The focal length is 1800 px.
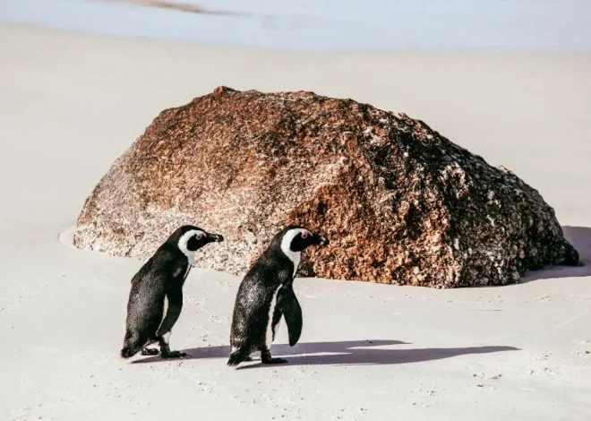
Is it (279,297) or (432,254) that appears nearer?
(279,297)

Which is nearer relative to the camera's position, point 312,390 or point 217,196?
point 312,390

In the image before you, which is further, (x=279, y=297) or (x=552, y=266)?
(x=552, y=266)

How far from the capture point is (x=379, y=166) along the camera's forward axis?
54.9ft

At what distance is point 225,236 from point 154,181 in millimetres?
1586

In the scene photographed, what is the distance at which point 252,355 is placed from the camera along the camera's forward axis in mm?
12359

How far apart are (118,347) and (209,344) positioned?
72cm

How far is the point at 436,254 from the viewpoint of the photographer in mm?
16219

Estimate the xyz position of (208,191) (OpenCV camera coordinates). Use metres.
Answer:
(-0.83, -0.18, 17.08)

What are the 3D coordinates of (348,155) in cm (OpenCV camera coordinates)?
(49, -51, 1672)

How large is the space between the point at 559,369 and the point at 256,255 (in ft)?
17.1

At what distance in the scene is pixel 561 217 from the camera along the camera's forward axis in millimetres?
24125

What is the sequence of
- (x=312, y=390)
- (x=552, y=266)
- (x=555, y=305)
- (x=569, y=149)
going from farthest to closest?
(x=569, y=149)
(x=552, y=266)
(x=555, y=305)
(x=312, y=390)

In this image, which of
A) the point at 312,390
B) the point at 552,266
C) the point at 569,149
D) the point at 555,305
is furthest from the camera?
the point at 569,149

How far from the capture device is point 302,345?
1256cm

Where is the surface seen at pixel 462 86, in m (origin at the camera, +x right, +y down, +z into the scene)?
(4.51, -3.35, 48.62)

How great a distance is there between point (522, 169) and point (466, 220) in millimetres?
16095

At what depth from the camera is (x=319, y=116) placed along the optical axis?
17.6 meters

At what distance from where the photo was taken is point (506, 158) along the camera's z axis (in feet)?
114

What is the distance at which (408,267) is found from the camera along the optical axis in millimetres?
16141

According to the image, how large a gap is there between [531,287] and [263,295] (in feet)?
17.1

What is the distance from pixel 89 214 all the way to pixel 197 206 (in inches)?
90.7

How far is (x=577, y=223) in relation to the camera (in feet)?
75.3
